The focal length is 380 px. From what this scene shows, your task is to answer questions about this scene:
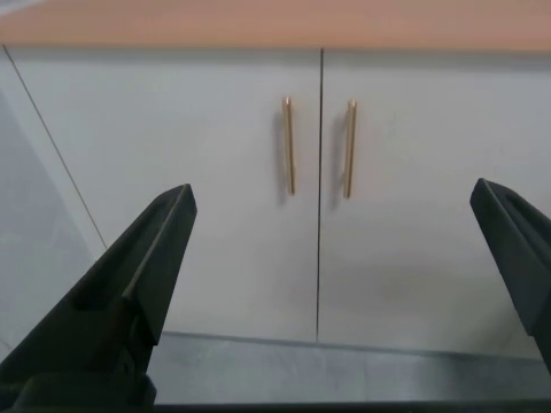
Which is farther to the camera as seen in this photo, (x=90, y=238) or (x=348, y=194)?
(x=90, y=238)

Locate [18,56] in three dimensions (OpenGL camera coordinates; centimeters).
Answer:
(-32.2, 18.9, -49.4)

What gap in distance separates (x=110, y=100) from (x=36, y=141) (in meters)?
0.160

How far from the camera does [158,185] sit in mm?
592

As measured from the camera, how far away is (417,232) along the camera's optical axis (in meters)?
0.581

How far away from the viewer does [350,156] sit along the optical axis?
474mm

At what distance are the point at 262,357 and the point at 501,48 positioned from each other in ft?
2.696

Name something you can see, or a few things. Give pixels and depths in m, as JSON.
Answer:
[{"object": "cupboard doors", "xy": [424, 230], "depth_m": 0.575}]

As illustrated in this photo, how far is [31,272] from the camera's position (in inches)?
23.65

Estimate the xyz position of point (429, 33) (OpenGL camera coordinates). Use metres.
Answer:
(0.171, 0.191, -0.395)

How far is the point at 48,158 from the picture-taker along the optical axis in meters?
0.595

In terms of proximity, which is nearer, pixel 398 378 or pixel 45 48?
pixel 45 48

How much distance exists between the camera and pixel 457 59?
402 millimetres

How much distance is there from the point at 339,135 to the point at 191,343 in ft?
2.368

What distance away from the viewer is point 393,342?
2.610 ft

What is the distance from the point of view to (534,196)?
504 millimetres

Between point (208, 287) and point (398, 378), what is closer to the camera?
point (208, 287)

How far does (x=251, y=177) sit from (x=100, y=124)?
222mm
